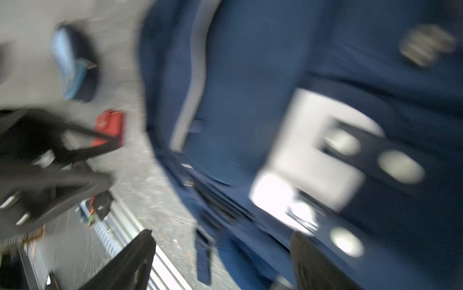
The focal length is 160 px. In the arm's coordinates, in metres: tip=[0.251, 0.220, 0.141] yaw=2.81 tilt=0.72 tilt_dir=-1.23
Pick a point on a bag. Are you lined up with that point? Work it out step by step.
Bag: at (238, 100)
Going straight down, the gripper lands at: (256, 205)
Offset right in the image ≈ -0.012 m
Offset up in the image ≈ 0.095 m
Image right, in the arm's axes = (cos(yaw), sin(yaw)) = (cos(2.81), sin(2.81)) = (-0.946, 0.326)
Image up, in the arm's axes = (-sin(yaw), cos(yaw)) = (-0.326, -0.946)
Move = offset right · image right + offset up · image up = -0.012 · (-0.946, 0.326) + 0.095 · (-0.326, -0.946) = (-0.020, -0.094) m
New position = tip + move = (0.251, 0.220) + (-0.020, -0.094) = (0.231, 0.126) m
Length of the move = √((-0.020)² + (-0.094)²) = 0.096 m
Lined up (within 0.02 m)? 0.096 ≥ 0.02, so no
